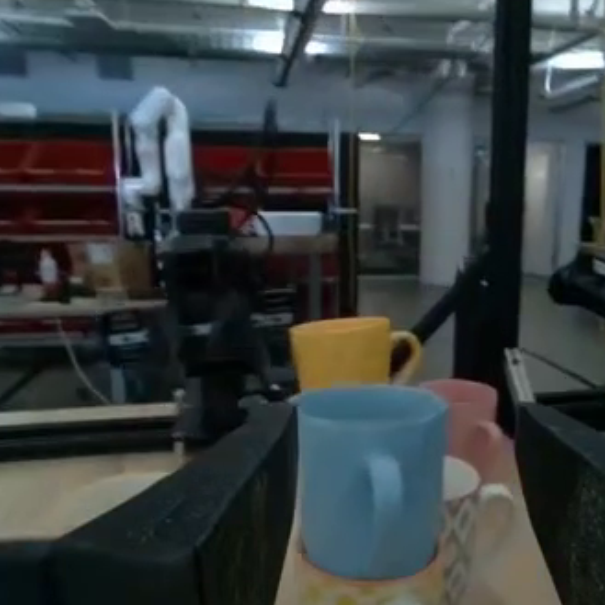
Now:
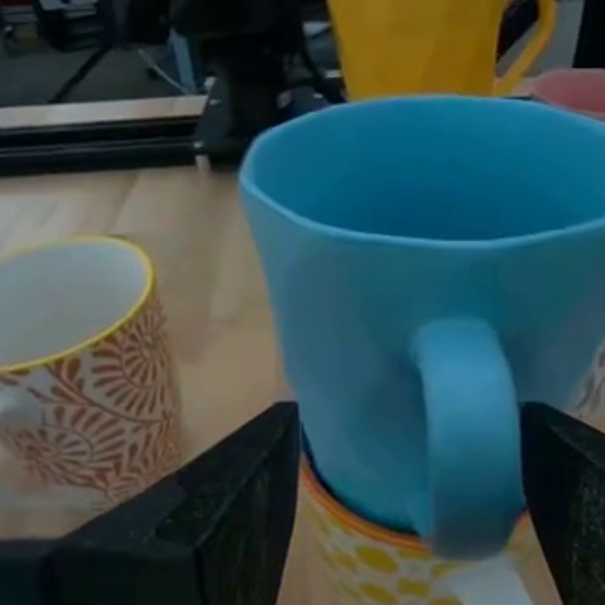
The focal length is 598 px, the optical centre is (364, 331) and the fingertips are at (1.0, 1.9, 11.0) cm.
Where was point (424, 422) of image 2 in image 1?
[371, 497]
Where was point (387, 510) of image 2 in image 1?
[351, 570]
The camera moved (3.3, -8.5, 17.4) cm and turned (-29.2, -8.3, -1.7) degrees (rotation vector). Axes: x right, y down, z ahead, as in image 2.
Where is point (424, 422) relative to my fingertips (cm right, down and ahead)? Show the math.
Match in image 1: (371, 497)
Lens distortion: small
With the camera's turn undone = (371, 497) rotated by (29.2, 8.3, 1.7) degrees = (460, 186)
Parallax in y = 186 − 422 = -236 px
Pixels from centre = 186 − 331 = -145 px
Depth = (focal length × move down − pixels from centre × move ahead) / parallax = (598 × (-8.5) − (-145) × 17.4) / (-236) = (-5083 − (-2523)) / (-236) = -2560 / (-236) = 10.8 cm
Right of the camera = (x − centre x) × depth / focal length = (424 − 364) × 10.8 / 598 = 1.1 cm
Down from the camera = (y − centre y) × depth / focal length = (422 − 331) × 10.8 / 598 = 1.6 cm
From the fingertips = (right, down, depth) − fingertips = (1.1, 1.6, 10.8) − (1.0, 1.9, 11.0) = (0.1, -0.3, -0.2) cm
Between the fingers? yes
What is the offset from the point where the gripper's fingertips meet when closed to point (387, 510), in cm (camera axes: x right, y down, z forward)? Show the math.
Match in image 1: (351, 570)
Lens distortion: small
With the camera's turn undone = (351, 570) rotated by (29.2, 8.3, 1.7) degrees = (436, 254)
Parallax in y = 254 − 510 = -256 px
Pixels from centre = 254 − 331 = -77 px
Depth = (focal length × move down − pixels from centre × move ahead) / parallax = (598 × (-8.5) − (-77) × 17.4) / (-256) = (-5083 − (-1339.8)) / (-256) = -3743.2 / (-256) = 14.6 cm
Right of the camera = (x − centre x) × depth / focal length = (387 − 364) × 14.6 / 598 = 0.6 cm
Down from the camera = (y − centre y) × depth / focal length = (510 − 331) × 14.6 / 598 = 4.4 cm
From the fingertips = (right, down, depth) − fingertips = (0.6, 4.4, 14.6) − (1.0, 1.9, 11.0) = (-0.4, 2.5, 3.6) cm
Between the fingers? no
